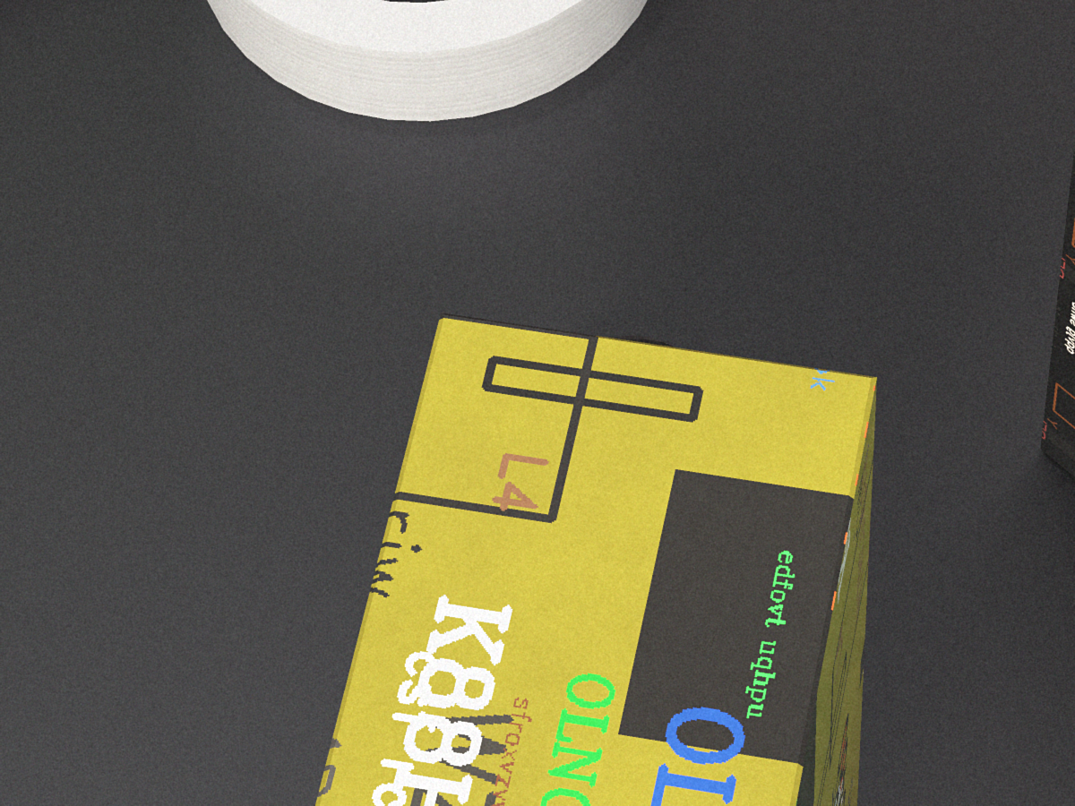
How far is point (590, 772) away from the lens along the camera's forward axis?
0.610 metres

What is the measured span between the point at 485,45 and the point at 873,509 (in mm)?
125

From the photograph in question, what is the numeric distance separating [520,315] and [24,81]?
12.1 centimetres

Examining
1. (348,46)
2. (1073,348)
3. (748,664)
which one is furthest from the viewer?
(348,46)

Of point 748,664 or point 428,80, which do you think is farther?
point 428,80

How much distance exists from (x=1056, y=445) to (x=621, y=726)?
0.717ft

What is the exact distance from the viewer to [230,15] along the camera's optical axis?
2.850 ft

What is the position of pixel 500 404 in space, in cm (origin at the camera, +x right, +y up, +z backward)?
(-0.6, 0.0, -64.3)

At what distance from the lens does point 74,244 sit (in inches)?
33.56

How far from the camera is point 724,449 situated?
63.7 centimetres

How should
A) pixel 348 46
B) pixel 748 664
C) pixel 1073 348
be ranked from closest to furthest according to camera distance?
pixel 748 664
pixel 1073 348
pixel 348 46

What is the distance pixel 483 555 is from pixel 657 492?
0.093ft

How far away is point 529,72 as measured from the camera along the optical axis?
85.9cm

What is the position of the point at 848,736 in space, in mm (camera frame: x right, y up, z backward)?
(53, -57, -712)

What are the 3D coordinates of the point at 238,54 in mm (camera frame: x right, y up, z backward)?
(-63, 73, -876)

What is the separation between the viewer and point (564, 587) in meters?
0.626

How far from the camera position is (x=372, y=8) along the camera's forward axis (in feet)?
2.790

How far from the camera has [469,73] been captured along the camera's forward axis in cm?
85.2

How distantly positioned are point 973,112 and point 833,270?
4.8 centimetres

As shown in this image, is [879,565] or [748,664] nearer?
[748,664]

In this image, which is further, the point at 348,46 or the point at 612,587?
the point at 348,46

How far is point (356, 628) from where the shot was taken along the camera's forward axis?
803mm

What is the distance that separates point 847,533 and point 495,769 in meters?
0.066
